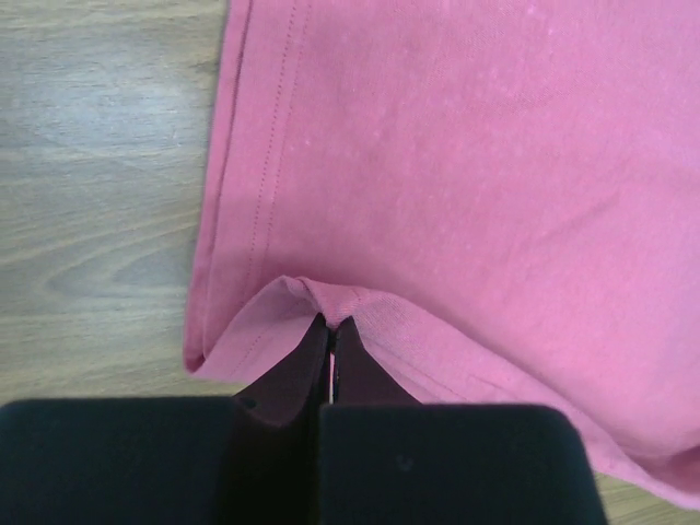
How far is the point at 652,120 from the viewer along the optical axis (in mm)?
209

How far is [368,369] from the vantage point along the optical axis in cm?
9.3

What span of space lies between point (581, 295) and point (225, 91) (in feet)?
0.686

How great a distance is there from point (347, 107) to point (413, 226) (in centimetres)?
6.1

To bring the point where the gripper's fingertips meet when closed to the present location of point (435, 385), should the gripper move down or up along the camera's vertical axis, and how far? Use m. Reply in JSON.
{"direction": "down", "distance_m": 0.044}

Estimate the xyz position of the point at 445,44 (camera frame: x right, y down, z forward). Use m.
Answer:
(0.038, -0.091, 0.172)

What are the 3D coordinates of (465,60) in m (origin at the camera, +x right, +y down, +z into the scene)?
(0.047, -0.086, 0.176)

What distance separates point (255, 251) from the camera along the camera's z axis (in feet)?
0.595

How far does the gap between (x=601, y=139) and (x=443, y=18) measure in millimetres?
99

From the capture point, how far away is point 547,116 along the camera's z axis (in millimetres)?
194

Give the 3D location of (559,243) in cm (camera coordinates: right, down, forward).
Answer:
(10.8, -1.3, 22.2)

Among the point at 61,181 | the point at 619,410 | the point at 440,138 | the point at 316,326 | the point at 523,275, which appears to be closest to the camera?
the point at 316,326

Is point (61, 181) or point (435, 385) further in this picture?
point (435, 385)

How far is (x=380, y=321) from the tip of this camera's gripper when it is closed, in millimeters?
50

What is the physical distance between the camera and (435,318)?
216 mm

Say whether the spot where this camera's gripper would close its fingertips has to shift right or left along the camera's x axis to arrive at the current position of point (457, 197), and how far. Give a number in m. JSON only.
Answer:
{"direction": "right", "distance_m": 0.055}

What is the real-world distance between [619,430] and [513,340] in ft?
0.421

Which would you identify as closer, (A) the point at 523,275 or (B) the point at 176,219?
(B) the point at 176,219

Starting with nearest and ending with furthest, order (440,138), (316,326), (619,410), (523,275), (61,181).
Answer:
(316,326)
(61,181)
(440,138)
(523,275)
(619,410)

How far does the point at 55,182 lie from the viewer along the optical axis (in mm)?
155

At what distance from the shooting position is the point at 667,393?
0.288 m

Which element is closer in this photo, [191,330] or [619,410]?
[191,330]

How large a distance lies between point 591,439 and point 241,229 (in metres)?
0.257

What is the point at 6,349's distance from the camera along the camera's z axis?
0.172m

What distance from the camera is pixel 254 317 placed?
185mm

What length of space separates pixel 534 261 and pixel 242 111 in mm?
159

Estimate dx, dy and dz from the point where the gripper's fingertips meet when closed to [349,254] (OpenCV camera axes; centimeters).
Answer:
(0.5, -2.5, 4.5)
